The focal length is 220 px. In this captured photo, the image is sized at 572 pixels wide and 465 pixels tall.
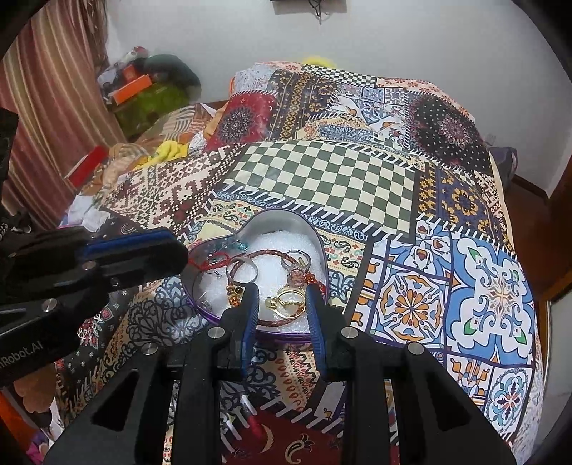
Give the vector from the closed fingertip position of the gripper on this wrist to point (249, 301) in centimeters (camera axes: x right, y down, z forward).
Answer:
(-1.5, -0.5, -2.6)

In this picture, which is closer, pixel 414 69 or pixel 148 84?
pixel 414 69

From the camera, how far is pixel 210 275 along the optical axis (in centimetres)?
14.8

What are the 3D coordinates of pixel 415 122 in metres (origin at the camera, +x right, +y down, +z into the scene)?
(0.349, -0.291, 0.427)

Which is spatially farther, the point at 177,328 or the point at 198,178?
the point at 198,178

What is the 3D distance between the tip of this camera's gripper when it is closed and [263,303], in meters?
0.014

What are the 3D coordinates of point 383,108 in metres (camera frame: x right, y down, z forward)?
(0.277, -0.338, 0.466)

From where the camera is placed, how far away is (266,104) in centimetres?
49.6

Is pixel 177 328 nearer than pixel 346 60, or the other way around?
pixel 177 328

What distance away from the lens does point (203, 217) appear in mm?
219

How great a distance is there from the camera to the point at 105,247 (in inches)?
3.30

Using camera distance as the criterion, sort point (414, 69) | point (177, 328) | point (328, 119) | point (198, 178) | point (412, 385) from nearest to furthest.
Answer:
point (412, 385) → point (177, 328) → point (198, 178) → point (328, 119) → point (414, 69)

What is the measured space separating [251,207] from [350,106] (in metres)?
0.421

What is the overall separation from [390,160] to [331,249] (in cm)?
14.4

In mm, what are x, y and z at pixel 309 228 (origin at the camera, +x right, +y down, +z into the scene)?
(23, -6, 162)

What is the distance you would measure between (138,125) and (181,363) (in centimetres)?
177.2

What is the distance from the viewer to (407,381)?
5.3cm

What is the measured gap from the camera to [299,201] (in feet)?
0.717

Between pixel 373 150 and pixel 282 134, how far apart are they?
11.74 inches

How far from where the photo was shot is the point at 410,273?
0.160m

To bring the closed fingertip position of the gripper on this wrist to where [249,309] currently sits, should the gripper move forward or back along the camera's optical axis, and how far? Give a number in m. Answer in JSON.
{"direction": "back", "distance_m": 0.033}

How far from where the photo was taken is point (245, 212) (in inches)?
8.20

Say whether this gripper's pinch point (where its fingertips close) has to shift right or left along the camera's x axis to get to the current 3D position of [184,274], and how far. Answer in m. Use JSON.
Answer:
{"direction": "left", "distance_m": 0.065}

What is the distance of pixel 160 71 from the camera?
3.426 ft

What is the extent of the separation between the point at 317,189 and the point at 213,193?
11.4 centimetres

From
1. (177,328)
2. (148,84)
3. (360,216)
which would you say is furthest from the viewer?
(148,84)

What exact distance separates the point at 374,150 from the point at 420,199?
8.2 cm
